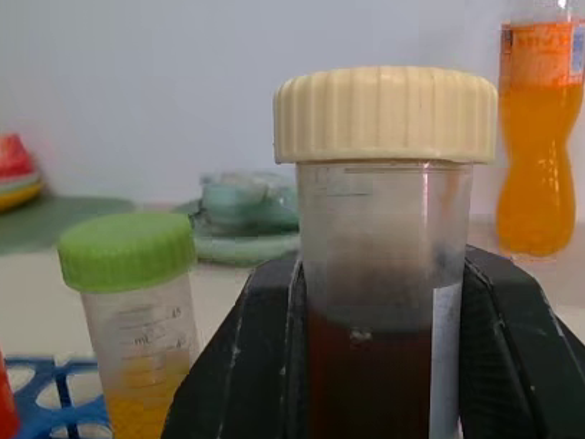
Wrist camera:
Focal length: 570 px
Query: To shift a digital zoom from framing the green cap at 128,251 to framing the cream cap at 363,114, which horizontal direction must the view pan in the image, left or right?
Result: Right
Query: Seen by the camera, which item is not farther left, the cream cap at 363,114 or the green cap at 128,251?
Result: The cream cap
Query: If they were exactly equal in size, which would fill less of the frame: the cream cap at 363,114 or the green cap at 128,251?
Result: The green cap
